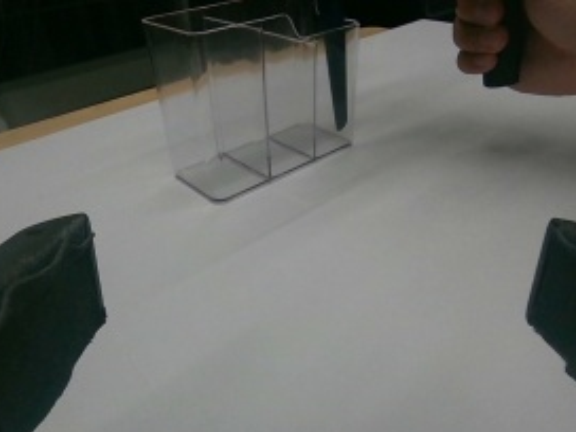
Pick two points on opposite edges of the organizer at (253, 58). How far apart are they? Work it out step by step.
Physical span ~ 13.1 cm
Edges: (163, 113), (354, 74)
Span in pixels = sqrt((354 - 163)**2 + (113 - 74)**2) = 195 px
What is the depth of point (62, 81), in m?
1.616
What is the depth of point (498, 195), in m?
0.291
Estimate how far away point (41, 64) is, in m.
1.585
